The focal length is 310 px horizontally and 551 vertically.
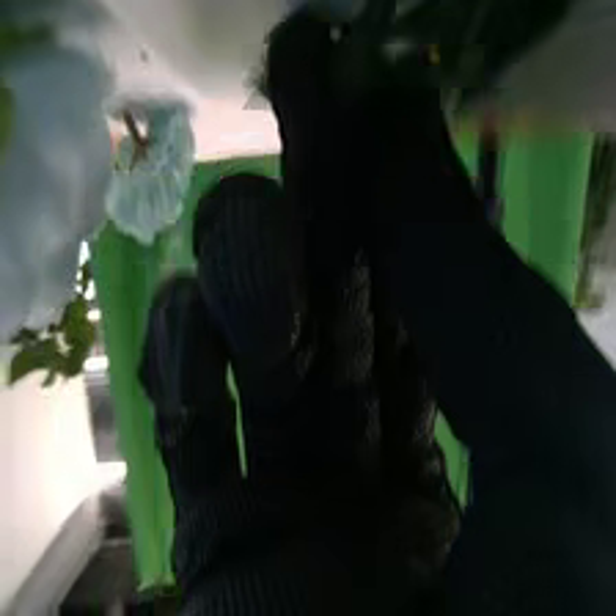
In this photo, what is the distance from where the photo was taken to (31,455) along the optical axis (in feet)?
9.167

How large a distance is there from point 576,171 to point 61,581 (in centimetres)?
423.7

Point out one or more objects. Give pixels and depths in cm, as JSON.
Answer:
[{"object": "pale blossom", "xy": [149, 171], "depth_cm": 13.1}]

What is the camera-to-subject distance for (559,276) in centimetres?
118.2

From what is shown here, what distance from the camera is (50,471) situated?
9.896ft

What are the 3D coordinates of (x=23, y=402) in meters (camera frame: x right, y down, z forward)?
(-2.517, 0.477, 2.698)

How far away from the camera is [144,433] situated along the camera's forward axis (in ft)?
4.391

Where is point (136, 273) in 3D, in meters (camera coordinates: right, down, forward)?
(-0.700, -0.073, 1.239)

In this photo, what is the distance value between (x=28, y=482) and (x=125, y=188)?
3.703 metres

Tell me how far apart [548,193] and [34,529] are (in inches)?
159.16

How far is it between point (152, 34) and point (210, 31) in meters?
0.015

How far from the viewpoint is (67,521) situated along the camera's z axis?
3246mm

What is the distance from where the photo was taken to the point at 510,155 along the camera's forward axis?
1181mm

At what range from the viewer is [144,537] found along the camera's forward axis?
142.6 centimetres

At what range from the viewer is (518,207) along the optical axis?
118.8 cm
